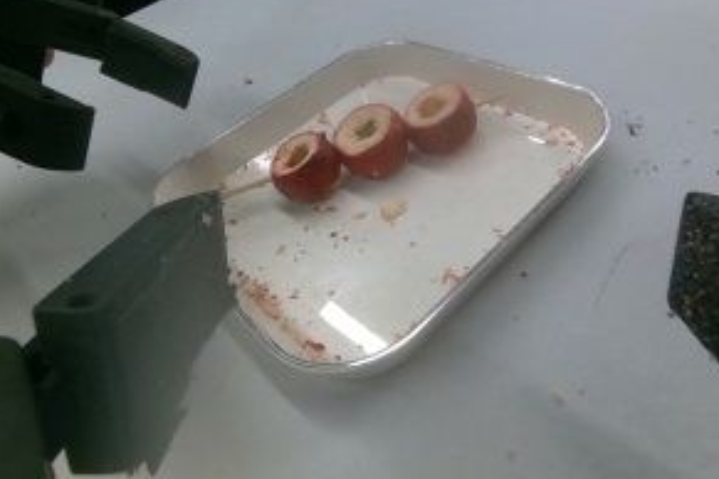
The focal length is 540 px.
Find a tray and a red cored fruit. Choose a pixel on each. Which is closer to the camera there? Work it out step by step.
Tray: pixel (359, 265), depth ~ 18.9 cm
Red cored fruit: pixel (441, 109), depth ~ 21.8 cm
Compare the depths: 18.9 < 21.8
Answer: tray
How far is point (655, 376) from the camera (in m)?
0.139
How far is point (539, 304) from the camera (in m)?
0.163
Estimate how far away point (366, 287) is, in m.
0.182
